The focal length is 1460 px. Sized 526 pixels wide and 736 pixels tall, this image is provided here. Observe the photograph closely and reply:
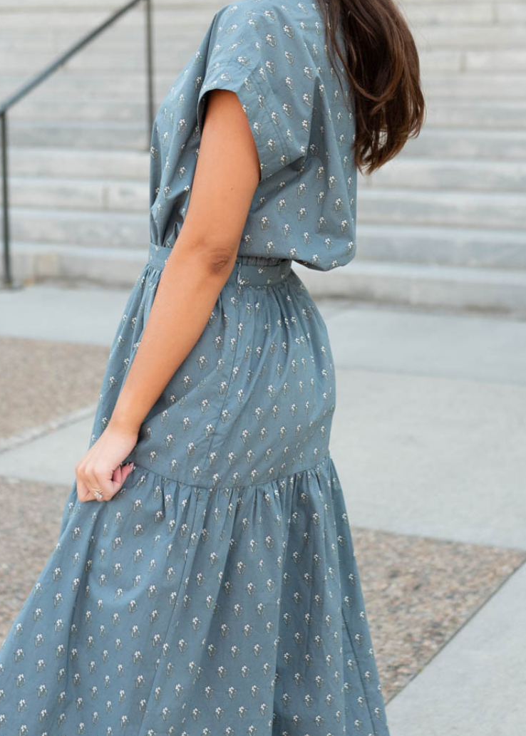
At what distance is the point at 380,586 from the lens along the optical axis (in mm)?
4126

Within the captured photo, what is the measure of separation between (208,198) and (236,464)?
39 cm

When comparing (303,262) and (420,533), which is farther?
(420,533)

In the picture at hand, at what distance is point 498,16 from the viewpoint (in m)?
10.8

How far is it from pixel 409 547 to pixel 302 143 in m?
2.61

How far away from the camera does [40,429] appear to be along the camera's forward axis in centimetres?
571

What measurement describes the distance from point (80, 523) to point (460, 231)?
670 centimetres

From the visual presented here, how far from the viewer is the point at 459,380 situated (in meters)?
6.37

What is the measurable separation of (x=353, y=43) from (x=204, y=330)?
18.3 inches

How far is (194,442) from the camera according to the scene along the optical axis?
2.08 metres

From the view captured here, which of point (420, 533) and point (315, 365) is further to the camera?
point (420, 533)

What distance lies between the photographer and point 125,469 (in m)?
2.11

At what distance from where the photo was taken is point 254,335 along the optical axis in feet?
6.92

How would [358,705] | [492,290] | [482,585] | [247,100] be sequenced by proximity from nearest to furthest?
[247,100] → [358,705] → [482,585] → [492,290]

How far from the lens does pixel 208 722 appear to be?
2.11 metres

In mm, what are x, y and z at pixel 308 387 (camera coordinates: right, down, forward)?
(67, 29, 2159)

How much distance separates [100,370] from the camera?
6.61 m

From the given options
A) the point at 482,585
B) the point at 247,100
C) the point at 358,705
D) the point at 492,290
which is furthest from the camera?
the point at 492,290

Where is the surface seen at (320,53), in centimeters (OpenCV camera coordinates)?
(8, -44, 205)

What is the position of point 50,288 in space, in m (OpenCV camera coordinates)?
(-1.26, -0.47, 8.64)

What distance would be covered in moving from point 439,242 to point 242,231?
21.0 ft

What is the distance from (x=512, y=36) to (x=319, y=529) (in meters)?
8.98
